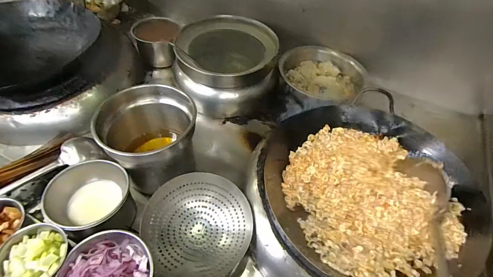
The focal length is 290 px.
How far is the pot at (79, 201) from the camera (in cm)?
69.5
